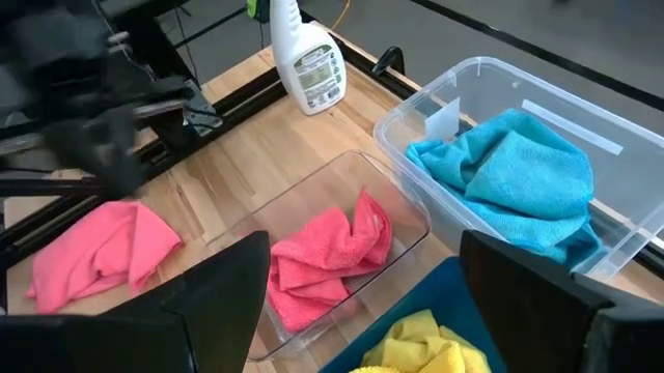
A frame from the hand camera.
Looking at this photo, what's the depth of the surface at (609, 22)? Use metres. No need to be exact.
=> Somewhere near 1.86 metres.
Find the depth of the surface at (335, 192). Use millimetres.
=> Its depth is about 526 millimetres.
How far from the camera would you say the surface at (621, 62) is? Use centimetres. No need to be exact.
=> Approximately 168 centimetres.
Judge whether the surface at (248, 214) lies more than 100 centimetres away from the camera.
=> nope
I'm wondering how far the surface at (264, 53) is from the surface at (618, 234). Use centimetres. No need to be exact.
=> Just about 73 centimetres.
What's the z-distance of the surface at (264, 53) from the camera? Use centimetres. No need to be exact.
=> That's 78 centimetres.
